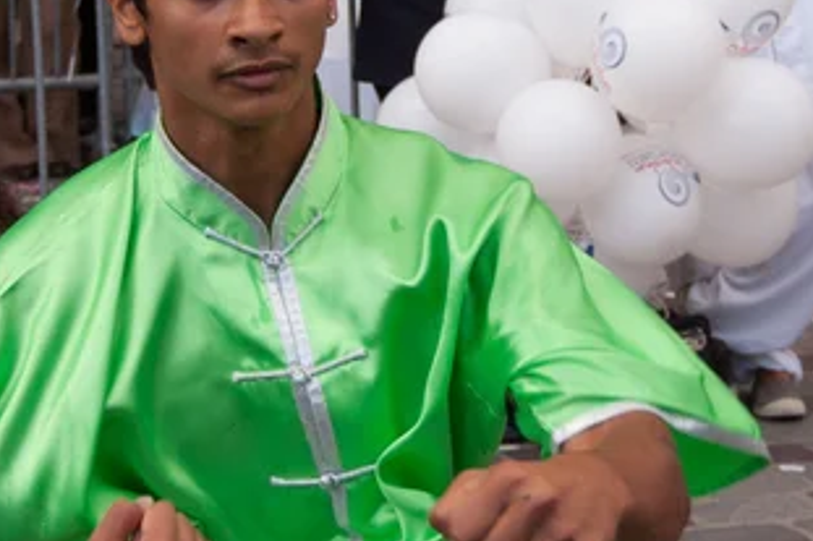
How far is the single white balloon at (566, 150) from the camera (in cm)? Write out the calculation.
Edge pixels: (513, 98), (607, 187)
Real size ~ 26.0 cm
Apparent size = sqrt((607 - 513)**2 + (187 - 98)**2) = 129 px
Focal length ~ 2940 px
Distance = focal length * real size / apparent size = 2940 * 26.0 / 129 = 592.6 cm
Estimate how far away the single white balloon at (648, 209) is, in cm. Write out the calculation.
Edge pixels: (672, 152), (602, 259)
Real size ~ 26.6 cm
Apparent size = sqrt((672 - 602)**2 + (259 - 152)**2) = 128 px
Distance = focal length * real size / apparent size = 2940 * 26.6 / 128 = 611.0 cm
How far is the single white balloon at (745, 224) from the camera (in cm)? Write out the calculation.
Edge pixels: (697, 224), (795, 224)
Real size ~ 21.1 cm
Apparent size = 795 - 697 = 98 px
Distance = focal length * real size / apparent size = 2940 * 21.1 / 98 = 633.0 cm
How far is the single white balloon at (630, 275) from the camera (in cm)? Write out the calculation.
Edge pixels: (594, 259), (667, 274)
Real size ~ 16.1 cm
Apparent size = sqrt((667 - 594)**2 + (274 - 259)**2) = 75 px
Distance = focal length * real size / apparent size = 2940 * 16.1 / 75 = 631.1 cm
